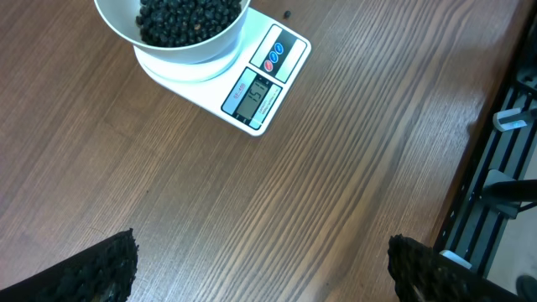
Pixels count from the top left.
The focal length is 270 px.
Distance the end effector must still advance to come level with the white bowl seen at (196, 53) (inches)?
9.0 in
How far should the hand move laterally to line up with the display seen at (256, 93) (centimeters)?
1.7 cm left
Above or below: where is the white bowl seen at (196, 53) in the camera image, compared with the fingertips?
above
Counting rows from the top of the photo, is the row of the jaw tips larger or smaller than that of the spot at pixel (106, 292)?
smaller
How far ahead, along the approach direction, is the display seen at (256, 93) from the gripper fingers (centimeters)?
27.6 cm
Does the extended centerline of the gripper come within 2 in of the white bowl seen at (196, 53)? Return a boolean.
false
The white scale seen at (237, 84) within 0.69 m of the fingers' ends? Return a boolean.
true
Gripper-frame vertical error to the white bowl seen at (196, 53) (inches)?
1.6 in up
